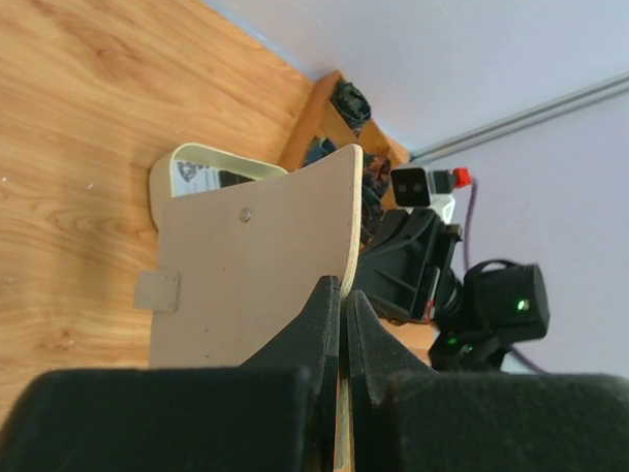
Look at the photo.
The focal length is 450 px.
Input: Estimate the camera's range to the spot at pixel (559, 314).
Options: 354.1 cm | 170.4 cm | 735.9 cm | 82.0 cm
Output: 82.0 cm
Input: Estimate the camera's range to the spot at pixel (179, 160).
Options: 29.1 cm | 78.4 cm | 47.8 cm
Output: 47.8 cm
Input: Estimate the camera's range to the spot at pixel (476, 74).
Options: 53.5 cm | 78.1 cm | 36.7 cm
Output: 78.1 cm
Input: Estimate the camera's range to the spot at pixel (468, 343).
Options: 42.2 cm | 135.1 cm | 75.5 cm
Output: 42.2 cm
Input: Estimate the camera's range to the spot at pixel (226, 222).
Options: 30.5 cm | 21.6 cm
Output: 21.6 cm
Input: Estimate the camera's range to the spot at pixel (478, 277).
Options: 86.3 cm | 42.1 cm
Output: 42.1 cm
